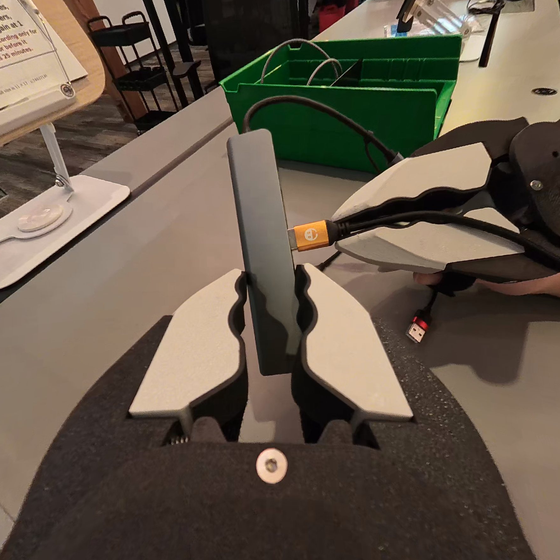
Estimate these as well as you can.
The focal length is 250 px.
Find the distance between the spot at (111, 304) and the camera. Close to 269 millimeters.
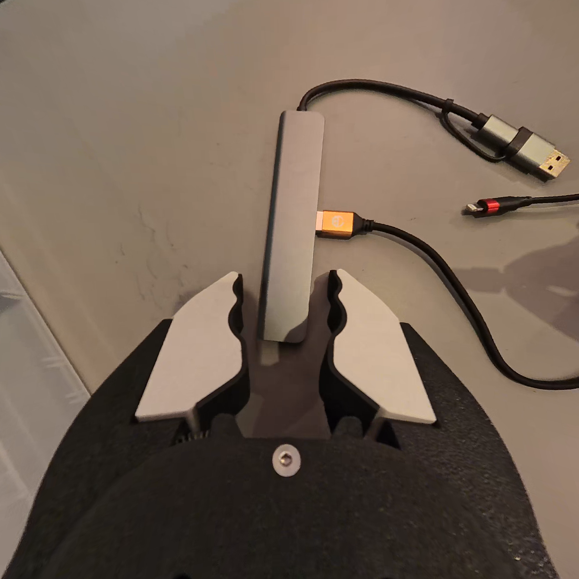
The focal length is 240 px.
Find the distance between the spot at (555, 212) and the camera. Close to 147 millimeters.
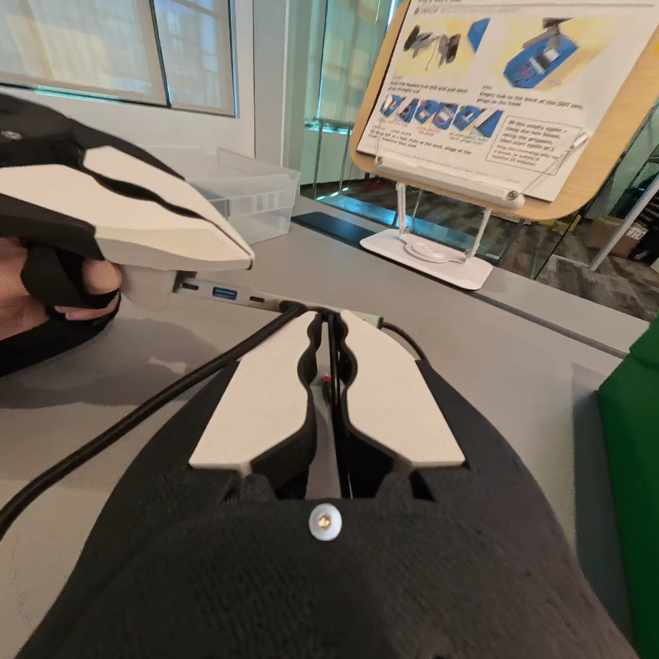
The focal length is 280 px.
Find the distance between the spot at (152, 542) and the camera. Close to 51 millimeters.
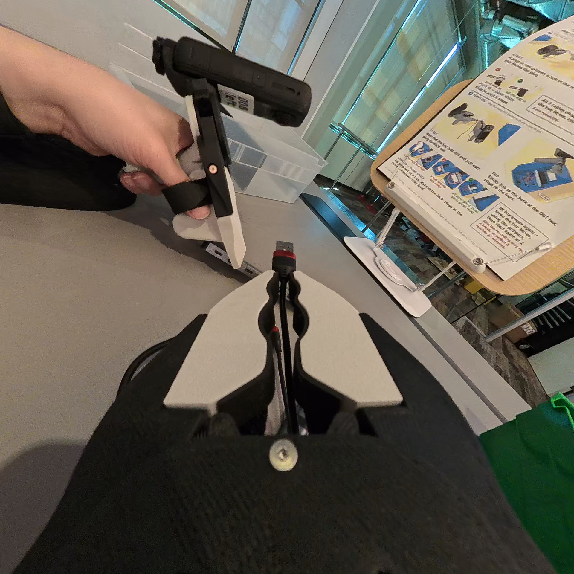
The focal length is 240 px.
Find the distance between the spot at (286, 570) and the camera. Close to 37 millimeters.
